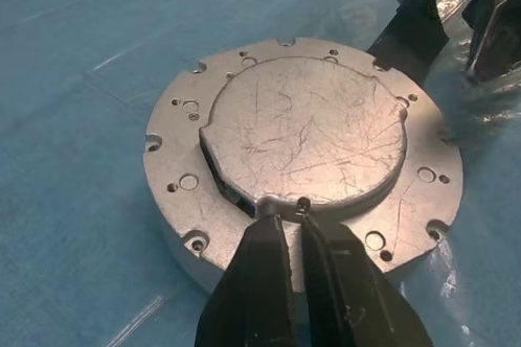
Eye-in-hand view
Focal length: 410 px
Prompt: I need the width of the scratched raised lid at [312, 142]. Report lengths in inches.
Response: 2.3 in

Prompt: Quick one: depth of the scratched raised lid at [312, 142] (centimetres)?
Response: 11.9 cm

